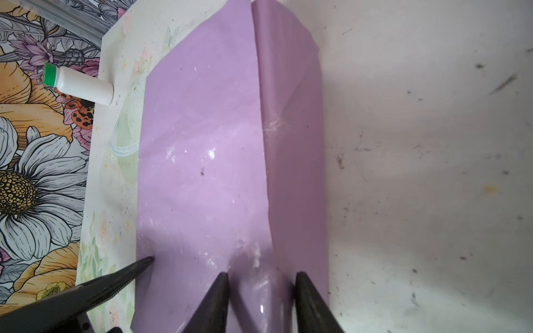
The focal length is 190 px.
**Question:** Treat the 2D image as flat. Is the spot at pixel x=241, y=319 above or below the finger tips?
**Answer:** Below.

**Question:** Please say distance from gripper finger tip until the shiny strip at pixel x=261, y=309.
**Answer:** About 1.4 cm.

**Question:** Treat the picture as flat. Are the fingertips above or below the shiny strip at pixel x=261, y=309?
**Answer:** Above.

